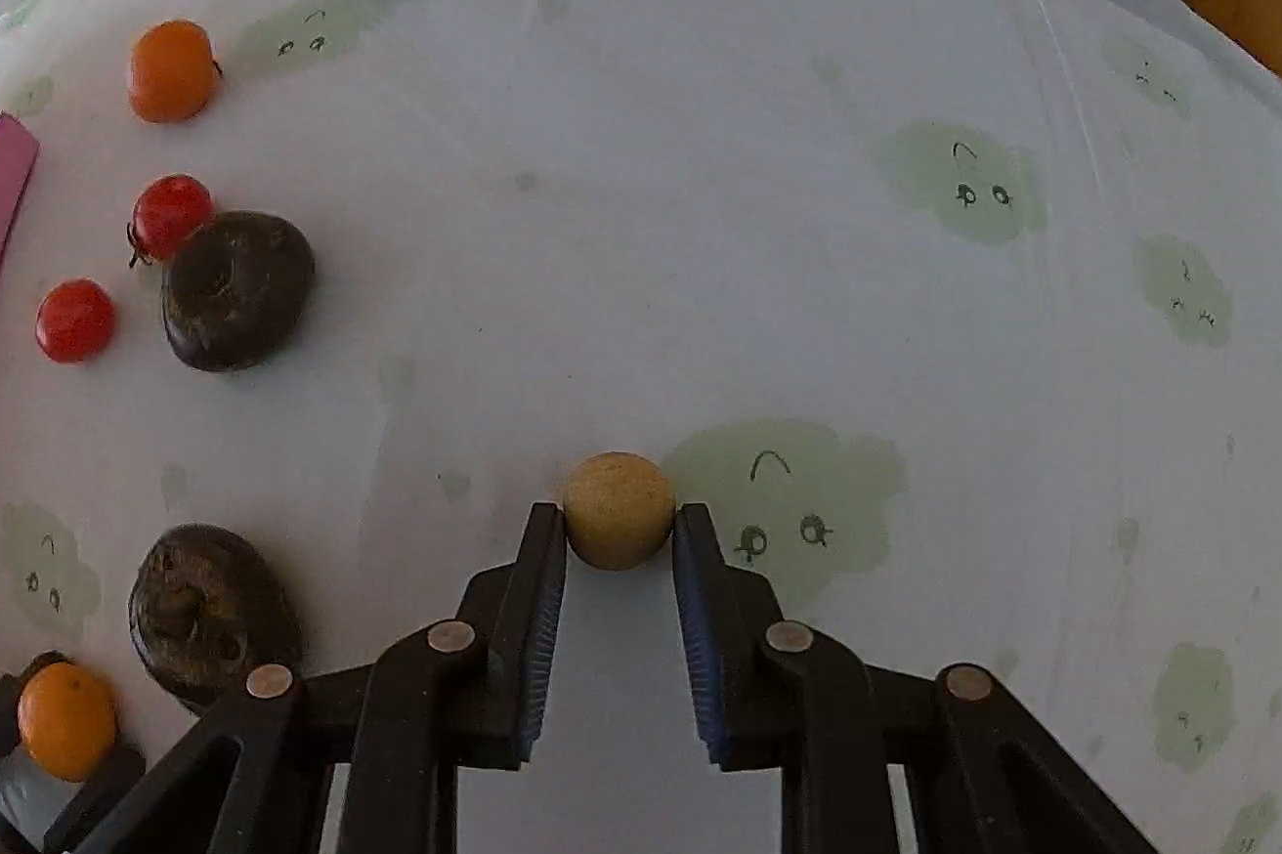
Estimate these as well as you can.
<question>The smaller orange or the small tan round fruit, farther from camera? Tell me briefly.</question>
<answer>Farther: the smaller orange</answer>
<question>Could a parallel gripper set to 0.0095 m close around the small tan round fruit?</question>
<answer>no</answer>
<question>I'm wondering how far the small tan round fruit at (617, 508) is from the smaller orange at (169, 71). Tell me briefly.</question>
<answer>About 0.202 m.</answer>
